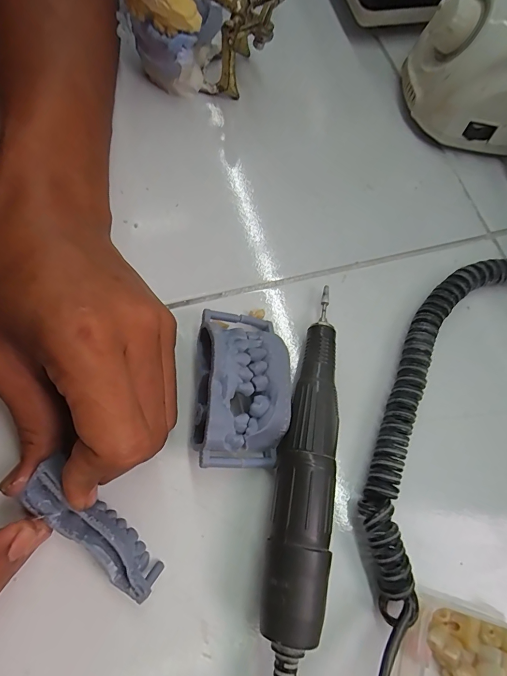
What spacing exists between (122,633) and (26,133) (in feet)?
0.802

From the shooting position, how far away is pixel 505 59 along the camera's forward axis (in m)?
0.220

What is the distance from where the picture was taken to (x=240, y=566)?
178 millimetres

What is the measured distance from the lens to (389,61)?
0.976 feet

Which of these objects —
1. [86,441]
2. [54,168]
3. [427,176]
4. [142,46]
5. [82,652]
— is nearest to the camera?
[86,441]

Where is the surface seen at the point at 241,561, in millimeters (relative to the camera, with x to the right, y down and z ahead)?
(-6, 107, 178)

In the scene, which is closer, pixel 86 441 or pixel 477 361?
pixel 86 441

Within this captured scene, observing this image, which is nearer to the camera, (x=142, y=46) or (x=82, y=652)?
(x=82, y=652)

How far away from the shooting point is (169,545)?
0.595ft

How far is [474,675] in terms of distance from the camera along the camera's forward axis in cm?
16.2

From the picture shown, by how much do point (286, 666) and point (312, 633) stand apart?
0.051 ft

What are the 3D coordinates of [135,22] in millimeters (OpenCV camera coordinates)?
(-80, -214, 253)

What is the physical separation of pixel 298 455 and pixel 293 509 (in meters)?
0.023

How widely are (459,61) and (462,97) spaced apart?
0.79 inches

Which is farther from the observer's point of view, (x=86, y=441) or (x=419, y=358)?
(x=419, y=358)

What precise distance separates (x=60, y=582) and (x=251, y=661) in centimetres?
9.5

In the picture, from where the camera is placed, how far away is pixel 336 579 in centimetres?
18.0

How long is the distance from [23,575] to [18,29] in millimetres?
291

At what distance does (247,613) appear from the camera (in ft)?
0.564

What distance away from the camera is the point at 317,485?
0.551ft

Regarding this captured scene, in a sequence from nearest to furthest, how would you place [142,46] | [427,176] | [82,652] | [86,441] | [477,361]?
1. [86,441]
2. [82,652]
3. [477,361]
4. [142,46]
5. [427,176]

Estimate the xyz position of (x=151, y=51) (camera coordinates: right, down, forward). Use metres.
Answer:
(-0.071, -0.200, 0.260)

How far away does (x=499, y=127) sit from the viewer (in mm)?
247
